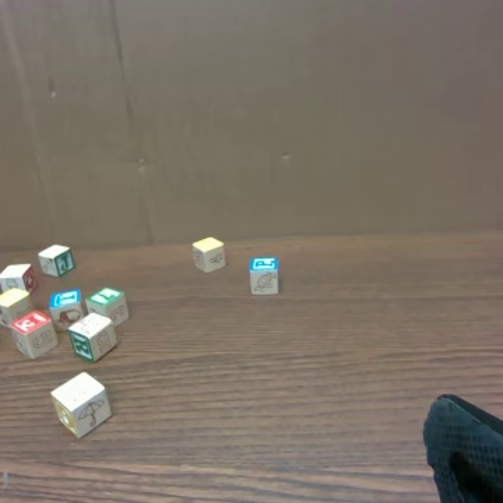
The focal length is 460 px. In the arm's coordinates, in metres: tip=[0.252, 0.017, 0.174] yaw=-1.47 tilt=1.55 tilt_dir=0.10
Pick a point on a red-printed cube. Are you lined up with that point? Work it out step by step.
Red-printed cube: pixel (34, 331)
Going straight down, the gripper lands: below the image
Error right in the image: about -0.186 m
Error up in the image: about 0.279 m
Image right, in the arm's axes = (cos(yaw), sin(yaw)) = (cos(-1.47), sin(-1.47)) = (0.101, -0.995)
Image up, in the arm's axes = (-sin(yaw), cos(yaw)) = (0.995, 0.101)
Move = error right * image right + error up * image up = -0.186 * (0.101, -0.995) + 0.279 * (0.995, 0.101) = (0.259, 0.213) m
Target = tip + move = (0.252, 0.017) + (0.259, 0.213) = (0.511, 0.230) m
Length of the move = sqrt(0.259^2 + 0.213^2) = 0.335 m
Lined up (within 0.02 m)? 0.335 >= 0.02, so no
